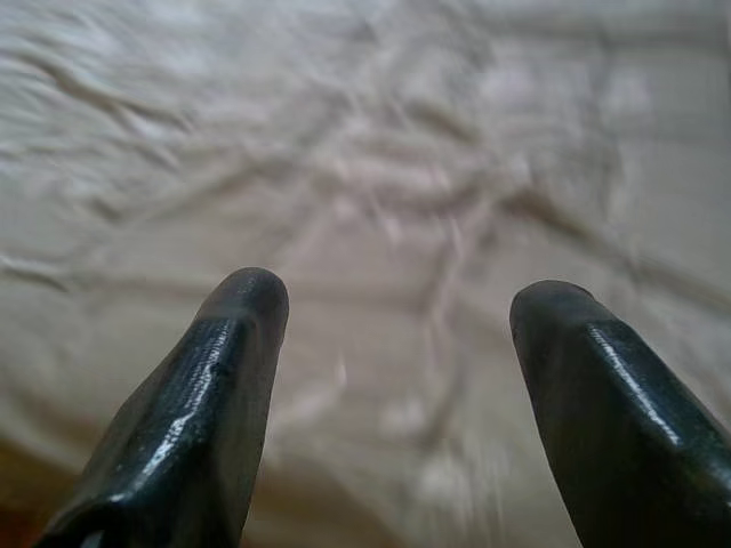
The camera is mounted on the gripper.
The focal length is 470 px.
the surface at (627, 385) vs the surface at (95, 176) closest:
surface at (627, 385)
the surface at (700, 329) vs the surface at (235, 340) closest:
surface at (235, 340)
the surface at (200, 344) vs the surface at (304, 445) closest:
surface at (200, 344)
